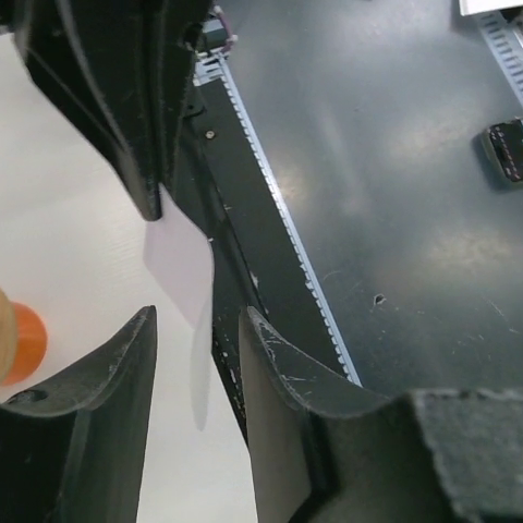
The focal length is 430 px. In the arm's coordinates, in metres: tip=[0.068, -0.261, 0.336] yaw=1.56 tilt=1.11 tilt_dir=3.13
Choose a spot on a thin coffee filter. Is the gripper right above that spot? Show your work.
Thin coffee filter: at (177, 262)
Where the gripper would land: (200, 347)
Error right in the image ≈ -0.009 m
Error up in the image ≈ 0.030 m
Image right, in the arm's axes = (cos(yaw), sin(yaw)) = (cos(1.56), sin(1.56)) = (0.011, 1.000)
Image up, in the arm's axes = (-sin(yaw), cos(yaw)) = (-1.000, 0.011)
Move = error right · image right + error up · image up = -0.009 · (0.011, 1.000) + 0.030 · (-1.000, 0.011) = (-0.030, -0.009) m
Goal = tip + move = (0.068, -0.261) + (-0.030, -0.009) = (0.038, -0.270) m
Distance to move = √((-0.030)² + (-0.009)²) = 0.031 m
Lined up (within 0.02 m)? 0.031 ≥ 0.02, so no
